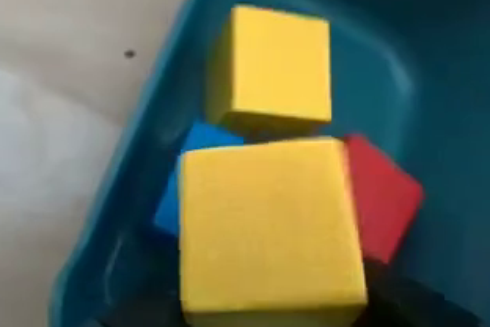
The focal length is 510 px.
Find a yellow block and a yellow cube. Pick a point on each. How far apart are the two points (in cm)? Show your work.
Yellow block: at (272, 275), depth ≈ 8.5 cm
Yellow cube: at (269, 60), depth ≈ 13.9 cm
Offset across the image ≈ 4.9 cm
Depth offset = 13.9 − 8.5 = 5.4 cm
Total distance = √(offset across the image² + depth offset²) = √(4.9² + 5.4²) = 7.3 cm
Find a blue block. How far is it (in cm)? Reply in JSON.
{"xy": [206, 135], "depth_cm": 13.0}
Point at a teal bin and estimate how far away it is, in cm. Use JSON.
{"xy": [457, 30], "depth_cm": 16.7}
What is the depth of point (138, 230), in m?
0.148
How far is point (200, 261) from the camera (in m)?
0.087
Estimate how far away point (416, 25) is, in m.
0.176
